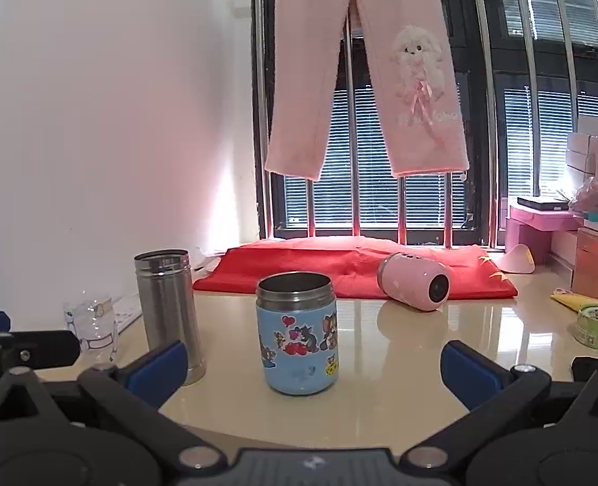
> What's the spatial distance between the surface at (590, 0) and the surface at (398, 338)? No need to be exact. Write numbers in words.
one hundred twenty-four centimetres
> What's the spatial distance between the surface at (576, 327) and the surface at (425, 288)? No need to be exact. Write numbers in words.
twenty-five centimetres
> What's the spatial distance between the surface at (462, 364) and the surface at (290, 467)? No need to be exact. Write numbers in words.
eight centimetres
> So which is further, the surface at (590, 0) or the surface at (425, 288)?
the surface at (590, 0)
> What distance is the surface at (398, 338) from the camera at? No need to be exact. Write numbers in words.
fifty-two centimetres
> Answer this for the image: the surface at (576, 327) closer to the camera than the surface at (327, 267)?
yes
